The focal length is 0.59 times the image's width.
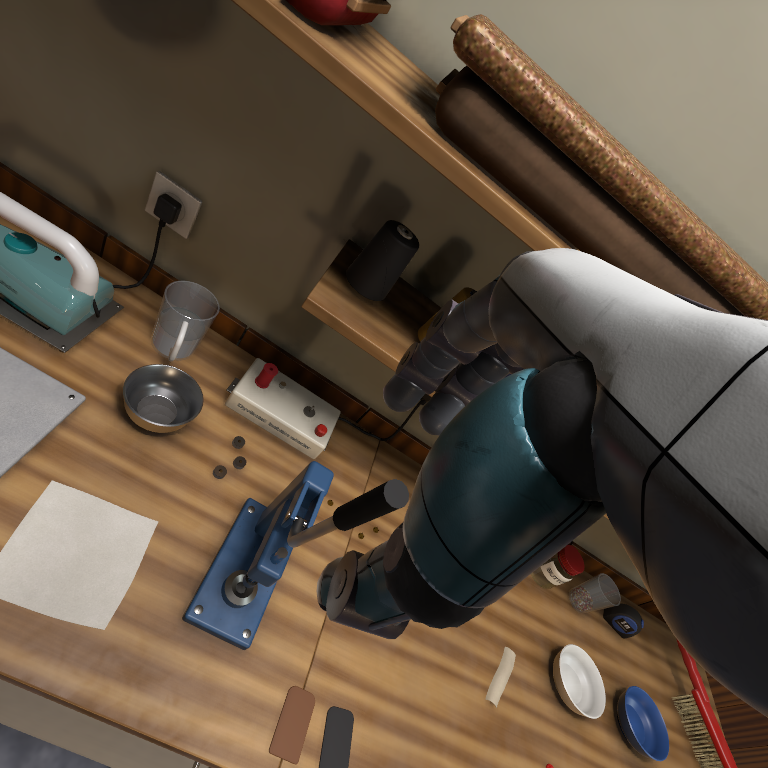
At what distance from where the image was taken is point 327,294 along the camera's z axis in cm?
65.7

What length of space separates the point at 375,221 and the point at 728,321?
28.95 inches

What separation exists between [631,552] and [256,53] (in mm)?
785

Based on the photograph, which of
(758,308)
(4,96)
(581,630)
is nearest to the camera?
(758,308)

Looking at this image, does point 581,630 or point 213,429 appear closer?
point 213,429

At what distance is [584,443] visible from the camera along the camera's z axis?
0.288 ft

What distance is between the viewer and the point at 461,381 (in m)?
0.235

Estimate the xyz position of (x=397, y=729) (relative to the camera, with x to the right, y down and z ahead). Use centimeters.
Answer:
(2.0, 51.8, 70.0)

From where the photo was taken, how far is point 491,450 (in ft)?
0.320

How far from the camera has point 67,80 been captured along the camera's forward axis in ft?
2.391

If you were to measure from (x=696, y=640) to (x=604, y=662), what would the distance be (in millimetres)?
1209

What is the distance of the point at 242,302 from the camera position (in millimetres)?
918

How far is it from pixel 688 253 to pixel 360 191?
0.468m

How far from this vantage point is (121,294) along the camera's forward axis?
0.880 metres

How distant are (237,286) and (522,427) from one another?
2.897 ft

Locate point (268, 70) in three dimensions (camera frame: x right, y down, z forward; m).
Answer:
(-0.164, -0.444, 0.662)

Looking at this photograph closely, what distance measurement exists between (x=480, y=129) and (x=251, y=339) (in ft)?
2.111

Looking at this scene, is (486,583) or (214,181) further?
(214,181)

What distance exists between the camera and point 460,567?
4.23 inches

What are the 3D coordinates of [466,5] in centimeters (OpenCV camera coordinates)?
(10.1, -46.5, 57.3)

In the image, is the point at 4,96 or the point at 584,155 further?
the point at 4,96

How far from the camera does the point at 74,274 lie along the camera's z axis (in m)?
0.720

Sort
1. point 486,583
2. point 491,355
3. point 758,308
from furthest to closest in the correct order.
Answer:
point 758,308, point 491,355, point 486,583
